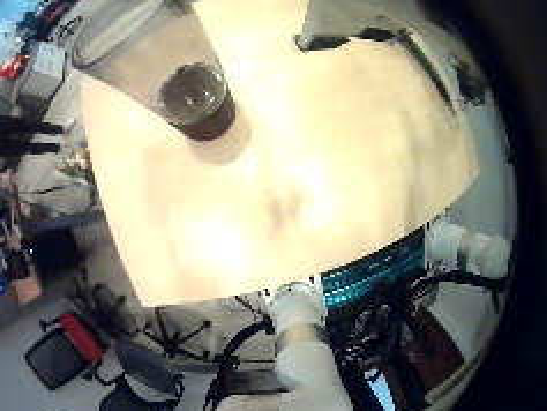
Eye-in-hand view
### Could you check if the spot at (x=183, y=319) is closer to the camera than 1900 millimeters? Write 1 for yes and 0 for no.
1

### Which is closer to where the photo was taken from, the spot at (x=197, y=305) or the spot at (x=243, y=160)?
The spot at (x=243, y=160)

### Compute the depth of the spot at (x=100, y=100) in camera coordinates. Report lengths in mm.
268 millimeters

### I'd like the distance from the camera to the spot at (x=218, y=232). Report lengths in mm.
325 millimeters

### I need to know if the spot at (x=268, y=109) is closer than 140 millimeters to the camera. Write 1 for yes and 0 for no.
0

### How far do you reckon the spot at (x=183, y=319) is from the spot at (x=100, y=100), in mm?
1571 millimeters

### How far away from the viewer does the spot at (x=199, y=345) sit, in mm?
1158 millimeters

